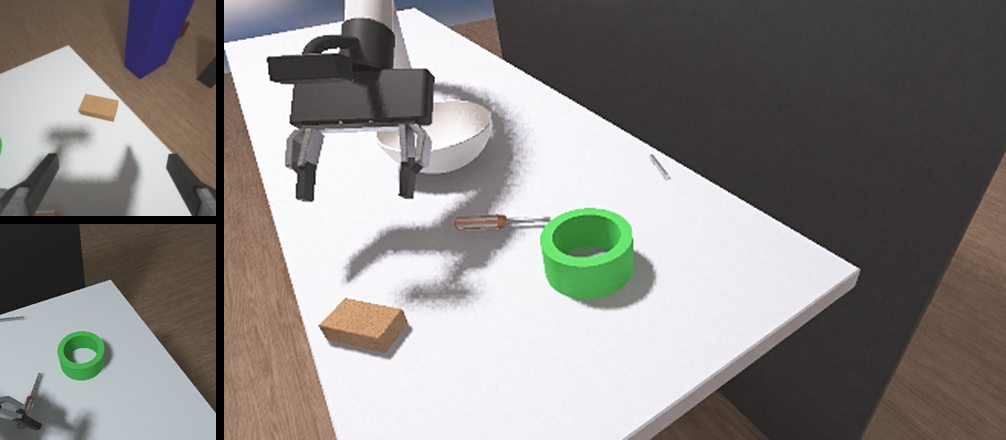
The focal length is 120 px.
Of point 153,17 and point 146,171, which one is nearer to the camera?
point 146,171

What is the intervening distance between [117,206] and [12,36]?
2942mm

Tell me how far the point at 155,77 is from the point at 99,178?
1.54m

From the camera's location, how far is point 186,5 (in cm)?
101.0

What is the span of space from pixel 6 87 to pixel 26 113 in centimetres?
10.6

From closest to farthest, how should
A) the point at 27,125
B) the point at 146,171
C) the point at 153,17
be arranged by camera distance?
the point at 146,171, the point at 27,125, the point at 153,17

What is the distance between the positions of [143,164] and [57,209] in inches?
5.60

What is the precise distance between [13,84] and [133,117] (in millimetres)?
300

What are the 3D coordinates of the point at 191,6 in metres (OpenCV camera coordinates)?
(0.763, -0.931, 1.053)

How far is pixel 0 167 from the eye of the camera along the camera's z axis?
0.20 meters

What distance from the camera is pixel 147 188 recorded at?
0.581 ft

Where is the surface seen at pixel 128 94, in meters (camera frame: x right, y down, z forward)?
(0.240, -0.164, 1.387)

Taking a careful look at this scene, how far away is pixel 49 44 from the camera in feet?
6.47

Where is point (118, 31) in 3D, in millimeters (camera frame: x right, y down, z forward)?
(189, -1339, 2065)

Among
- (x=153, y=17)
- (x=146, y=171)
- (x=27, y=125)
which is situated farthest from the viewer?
(x=153, y=17)

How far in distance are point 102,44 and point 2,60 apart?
152.1cm

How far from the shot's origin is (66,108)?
0.840ft

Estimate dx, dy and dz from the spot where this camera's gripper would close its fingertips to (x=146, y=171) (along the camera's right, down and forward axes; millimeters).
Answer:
(58, 51, 74)

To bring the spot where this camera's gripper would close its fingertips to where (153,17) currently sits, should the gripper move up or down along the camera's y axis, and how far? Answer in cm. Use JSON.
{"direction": "up", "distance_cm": 75.8}

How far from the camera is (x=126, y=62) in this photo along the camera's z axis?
152.1cm

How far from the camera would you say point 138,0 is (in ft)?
3.08

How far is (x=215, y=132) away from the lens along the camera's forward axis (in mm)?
1104

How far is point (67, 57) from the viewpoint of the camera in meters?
0.34

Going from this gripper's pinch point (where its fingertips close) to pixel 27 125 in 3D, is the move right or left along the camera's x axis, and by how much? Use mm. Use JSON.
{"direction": "left", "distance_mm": 164}

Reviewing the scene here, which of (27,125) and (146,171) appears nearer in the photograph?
(146,171)
